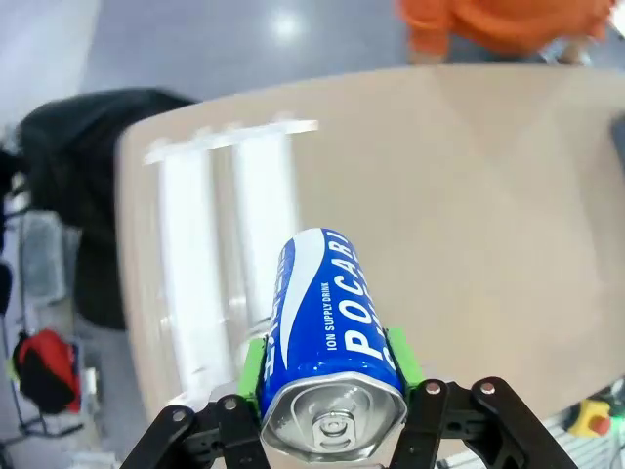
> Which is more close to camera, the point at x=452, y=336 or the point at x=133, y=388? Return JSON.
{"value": "point at x=452, y=336"}
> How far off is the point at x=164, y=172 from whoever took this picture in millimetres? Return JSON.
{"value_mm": 483}
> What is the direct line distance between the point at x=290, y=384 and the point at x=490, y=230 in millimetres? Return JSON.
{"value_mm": 449}
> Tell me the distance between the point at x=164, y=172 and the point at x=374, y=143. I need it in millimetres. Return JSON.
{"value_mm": 312}
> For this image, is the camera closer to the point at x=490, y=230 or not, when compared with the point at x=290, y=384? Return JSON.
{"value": false}
